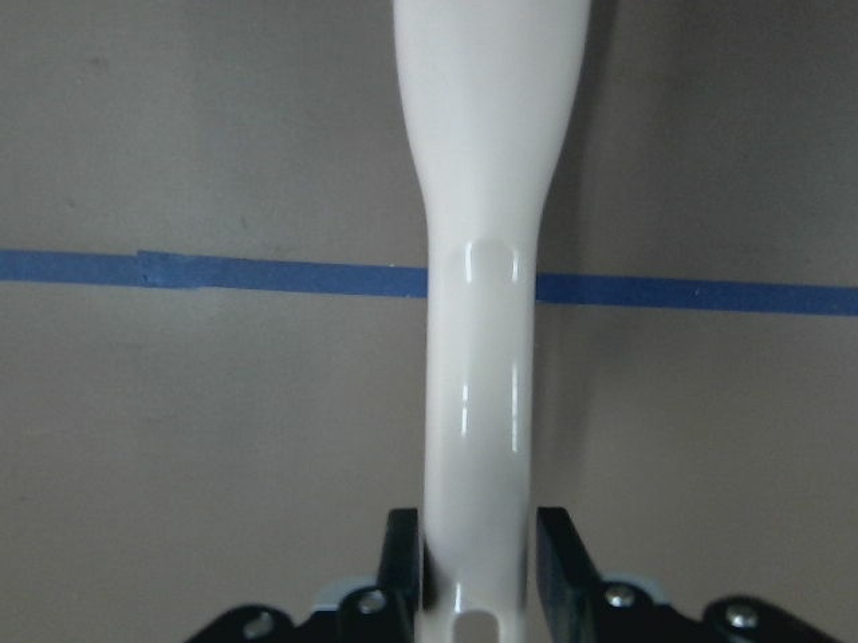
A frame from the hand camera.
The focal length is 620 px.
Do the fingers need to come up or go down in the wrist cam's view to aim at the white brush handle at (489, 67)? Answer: Up
